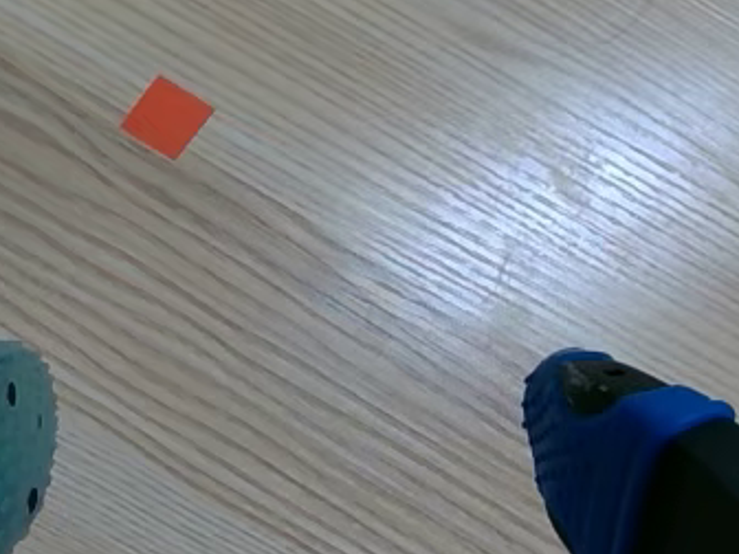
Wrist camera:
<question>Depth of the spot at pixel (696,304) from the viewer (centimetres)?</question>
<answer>~27.0 centimetres</answer>
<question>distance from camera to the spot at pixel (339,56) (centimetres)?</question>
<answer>~27.5 centimetres</answer>
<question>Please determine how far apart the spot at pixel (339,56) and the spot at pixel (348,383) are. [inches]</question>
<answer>~4.0 inches</answer>
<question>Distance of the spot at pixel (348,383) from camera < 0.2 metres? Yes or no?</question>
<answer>no</answer>
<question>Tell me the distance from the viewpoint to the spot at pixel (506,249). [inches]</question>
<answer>~10.4 inches</answer>
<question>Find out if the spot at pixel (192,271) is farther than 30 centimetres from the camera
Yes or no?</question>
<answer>no</answer>
